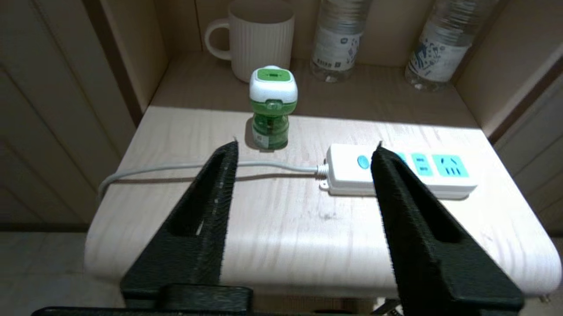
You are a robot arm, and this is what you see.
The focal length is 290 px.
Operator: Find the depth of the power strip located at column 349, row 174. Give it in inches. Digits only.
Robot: 12
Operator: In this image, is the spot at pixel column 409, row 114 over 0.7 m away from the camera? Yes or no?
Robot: no
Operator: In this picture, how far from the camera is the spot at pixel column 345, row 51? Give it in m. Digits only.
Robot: 0.41
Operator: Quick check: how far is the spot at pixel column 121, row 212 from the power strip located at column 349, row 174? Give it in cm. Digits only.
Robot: 24
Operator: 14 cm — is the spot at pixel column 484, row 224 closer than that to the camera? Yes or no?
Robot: no
